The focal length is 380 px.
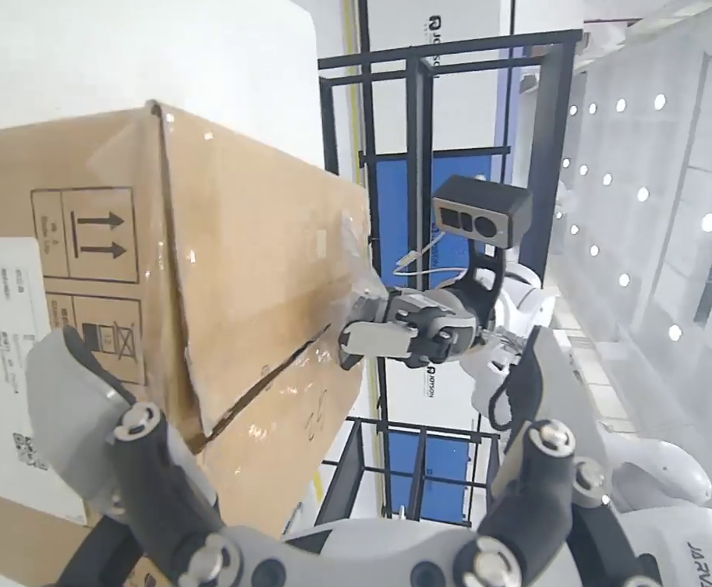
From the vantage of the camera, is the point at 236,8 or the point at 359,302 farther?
the point at 236,8

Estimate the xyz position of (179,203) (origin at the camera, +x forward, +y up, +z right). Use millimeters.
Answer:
(133, 32, -63)

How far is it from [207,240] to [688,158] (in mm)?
5681

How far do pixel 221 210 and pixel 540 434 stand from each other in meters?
0.14

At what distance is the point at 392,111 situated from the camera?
2805mm

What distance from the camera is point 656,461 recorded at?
0.55 m

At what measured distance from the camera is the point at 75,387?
77mm

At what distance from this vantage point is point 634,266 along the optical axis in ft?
15.01

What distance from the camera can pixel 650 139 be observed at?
4.23 meters

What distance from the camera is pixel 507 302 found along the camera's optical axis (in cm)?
35.2

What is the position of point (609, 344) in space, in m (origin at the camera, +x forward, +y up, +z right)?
(4.893, -0.670, 3.378)

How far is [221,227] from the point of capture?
159 millimetres

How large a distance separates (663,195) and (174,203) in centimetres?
565.3

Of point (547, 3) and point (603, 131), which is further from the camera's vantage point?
point (603, 131)

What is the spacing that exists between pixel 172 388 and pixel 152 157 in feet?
0.27

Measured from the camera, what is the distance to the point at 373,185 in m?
3.06

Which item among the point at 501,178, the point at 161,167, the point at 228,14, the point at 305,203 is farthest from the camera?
the point at 501,178

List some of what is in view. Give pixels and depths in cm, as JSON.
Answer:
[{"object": "dark slit", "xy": [263, 380], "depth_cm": 19.5}]
